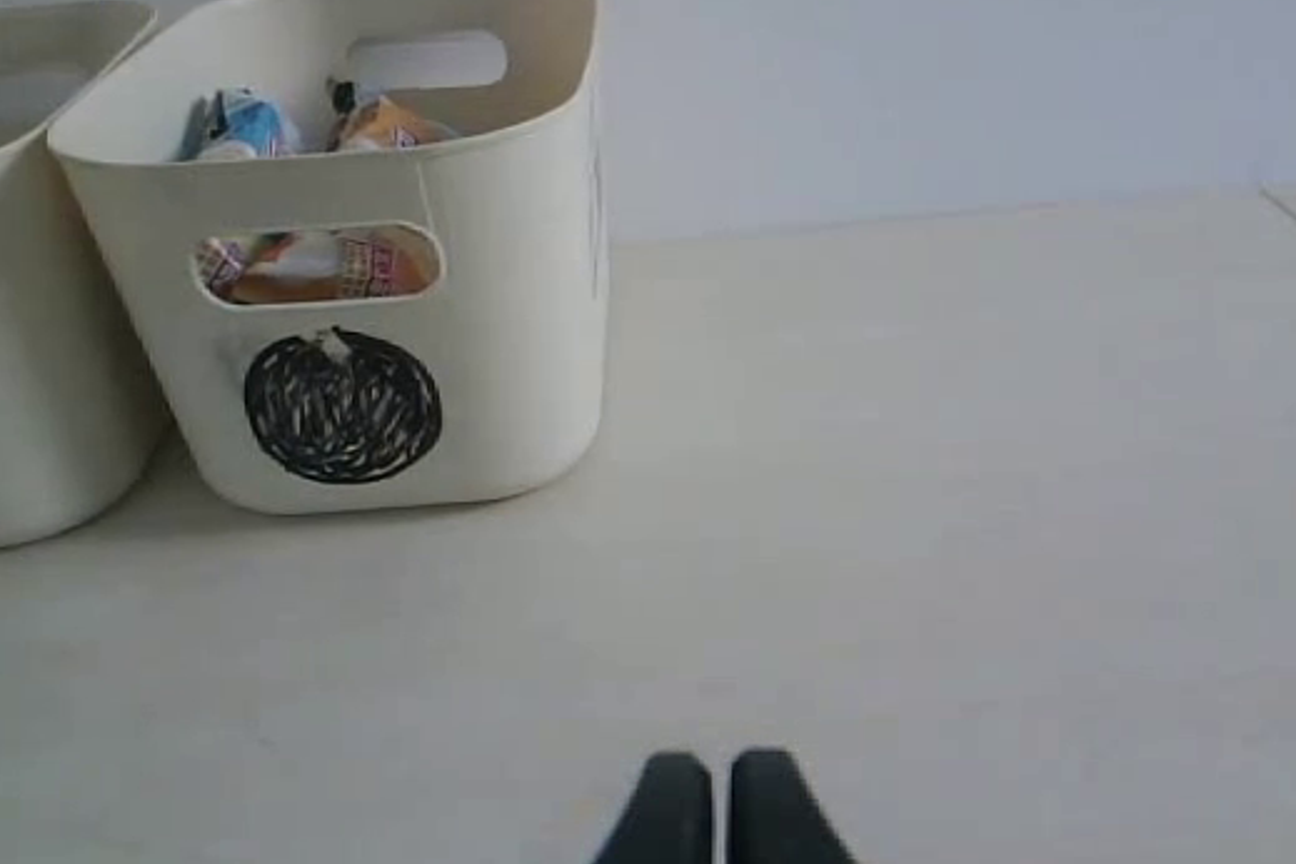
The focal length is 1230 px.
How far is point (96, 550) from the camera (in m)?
0.462
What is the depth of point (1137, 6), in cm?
62.3
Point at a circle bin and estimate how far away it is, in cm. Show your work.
Position in the image: (453, 390)
Edge pixels: (109, 262), (600, 227)
Size in pixels = √((600 - 109)² + (262 - 227)²) = 492 px
Actual size ≈ 16.5 cm
Depth = focal length · actual size / size in pixels = 1230 · 16.5 / 492 = 41.2 cm
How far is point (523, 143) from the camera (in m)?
0.394
